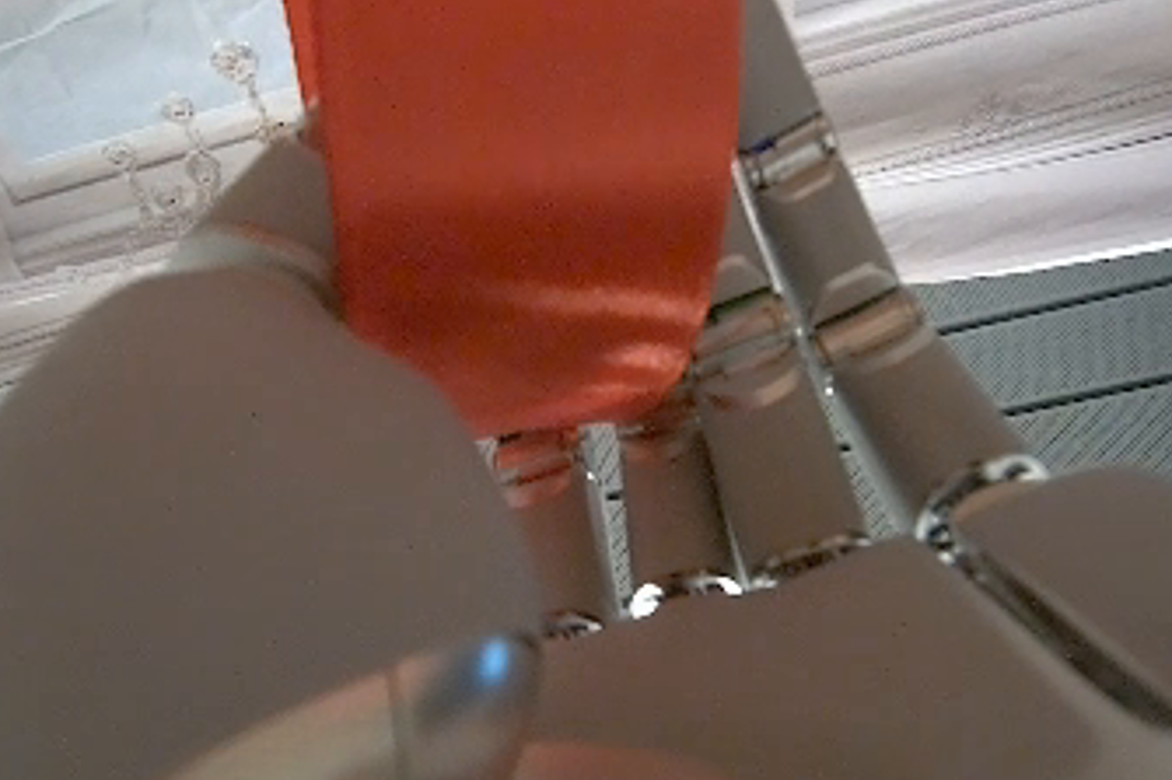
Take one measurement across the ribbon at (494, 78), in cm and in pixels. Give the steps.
Real span ~ 4.2 cm
Endpoints: (313, 115), (735, 31)
Span in pixels = sqrt((735 - 313)**2 + (115 - 31)**2) = 430 px
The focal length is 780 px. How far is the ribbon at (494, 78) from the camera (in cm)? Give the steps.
Depth = focal length * real span / span in pixels = 780 * 4.2 / 430 = 7.6 cm
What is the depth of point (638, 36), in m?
0.08
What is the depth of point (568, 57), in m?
0.07
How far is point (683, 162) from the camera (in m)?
0.08
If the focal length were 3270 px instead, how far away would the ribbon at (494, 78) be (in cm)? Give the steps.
Depth = focal length * real span / span in pixels = 3270 * 4.2 / 430 = 31.9 cm
